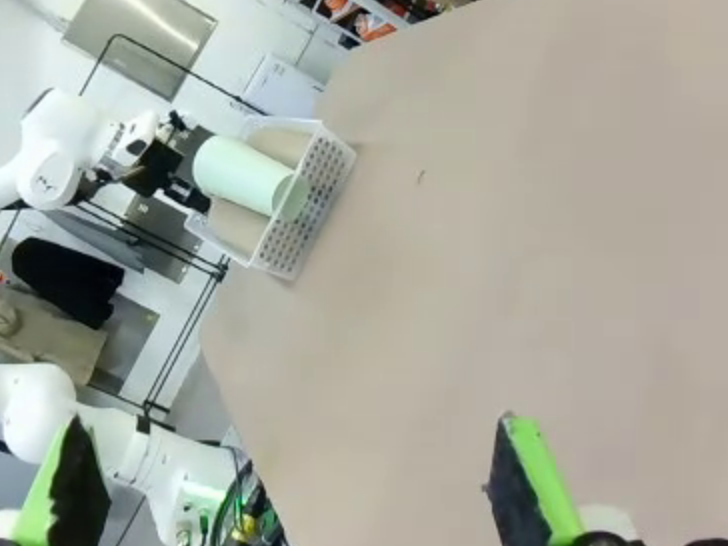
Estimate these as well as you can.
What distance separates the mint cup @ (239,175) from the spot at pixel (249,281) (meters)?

Approx. 0.249 m

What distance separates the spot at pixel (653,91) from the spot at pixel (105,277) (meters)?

Approx. 3.891 m

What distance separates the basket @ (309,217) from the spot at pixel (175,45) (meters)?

Approx. 3.407 m

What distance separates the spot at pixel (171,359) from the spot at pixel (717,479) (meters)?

Approx. 4.208 m

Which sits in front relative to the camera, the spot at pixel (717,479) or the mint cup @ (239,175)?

The spot at pixel (717,479)

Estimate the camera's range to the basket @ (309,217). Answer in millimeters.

Approx. 918 mm

